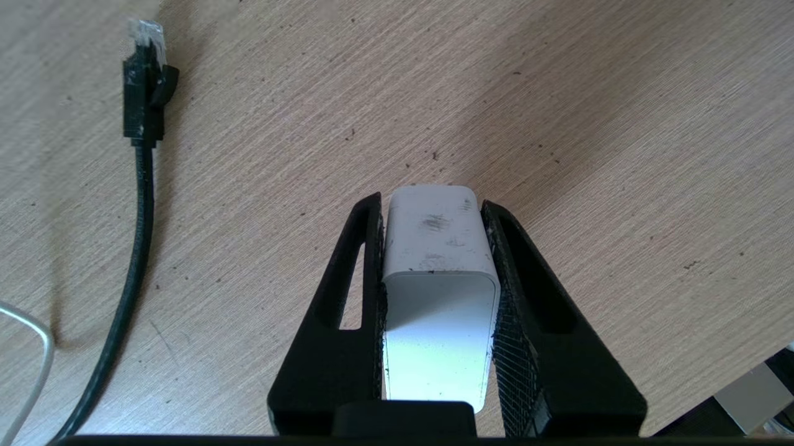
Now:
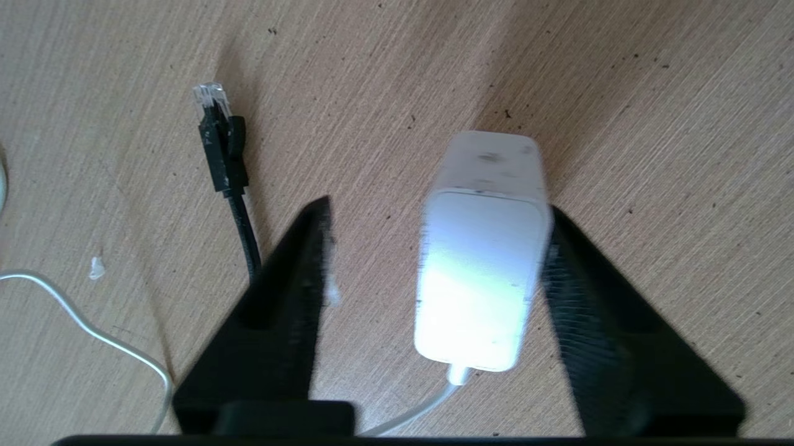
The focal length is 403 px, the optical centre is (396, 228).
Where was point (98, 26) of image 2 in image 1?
out of view
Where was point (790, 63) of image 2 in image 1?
[628, 188]
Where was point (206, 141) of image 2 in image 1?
[128, 80]
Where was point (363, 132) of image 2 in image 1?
[302, 129]
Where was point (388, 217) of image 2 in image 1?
[303, 213]
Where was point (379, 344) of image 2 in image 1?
[258, 330]
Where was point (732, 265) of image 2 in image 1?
hidden
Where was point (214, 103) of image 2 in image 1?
[151, 44]
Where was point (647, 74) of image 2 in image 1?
[543, 162]
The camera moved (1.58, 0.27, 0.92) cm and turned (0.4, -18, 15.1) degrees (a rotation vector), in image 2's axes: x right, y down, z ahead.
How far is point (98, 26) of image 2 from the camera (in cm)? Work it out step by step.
In image 1: out of view, so can't triangulate
Depth by eye ~ 16.1 cm
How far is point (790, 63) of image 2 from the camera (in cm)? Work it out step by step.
In image 1: (628, 188)
Lens distortion: small
Without the rotation = (628, 188) rotated by (-0.4, 18, -15.1) degrees = (814, 84)
Parallax in x = 814 - 790 = 24 px
Pixels from centre = 814 - 396 = 418 px
Depth = (focal length * move right - pixels from centre * move ahead) / parallax = (403 * 1.58 - 418 * 0.92) / 24 = (636.74 - 384.56) / 24 = 252.18 / 24 = 10.5 cm
